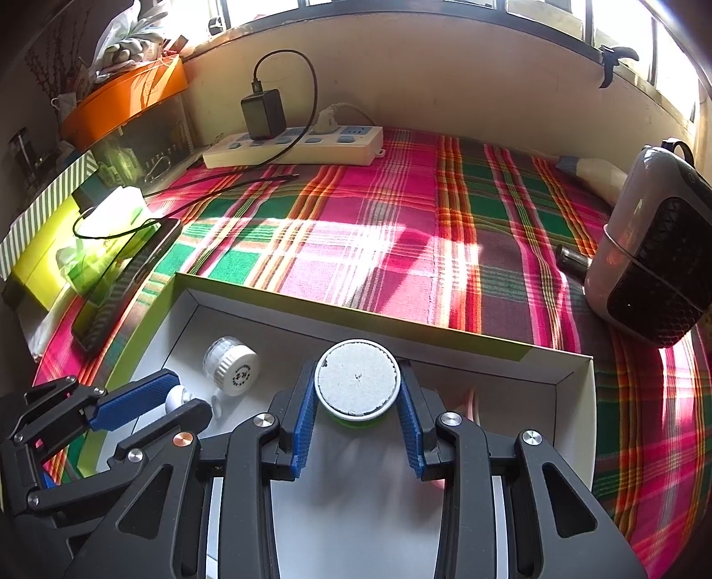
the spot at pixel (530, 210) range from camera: 0.219 meters.
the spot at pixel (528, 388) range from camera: 0.120 meters.
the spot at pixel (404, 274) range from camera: 0.177 meters.
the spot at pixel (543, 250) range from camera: 0.185 meters.
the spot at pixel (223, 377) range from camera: 0.117 meters.
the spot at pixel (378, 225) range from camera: 0.208 meters.
